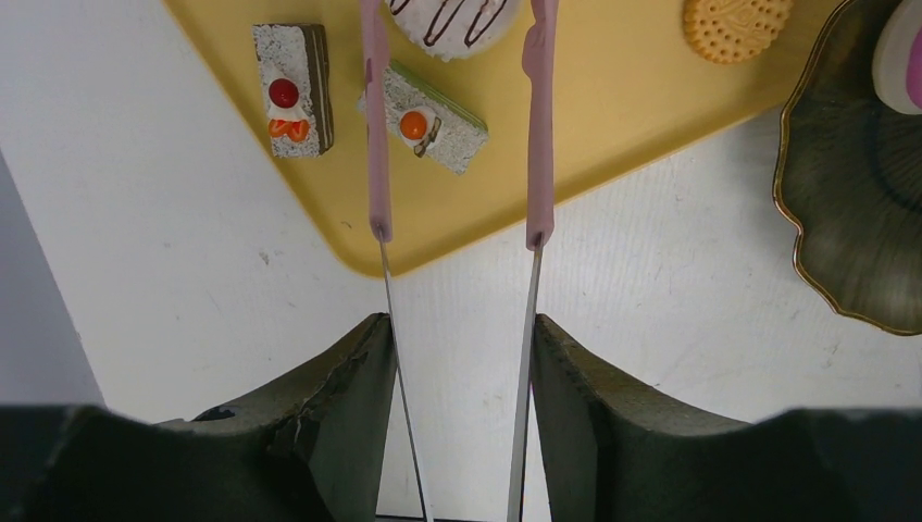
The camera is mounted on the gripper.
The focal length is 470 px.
The translation of the tray located at (645, 98) that puts it where the white cake located at (452, 27) is, in camera coordinates, is 10.4 centimetres left, 2.0 centimetres up and 3.7 centimetres back.
direction to move the white cake to reach the orange cookie, left or right: right
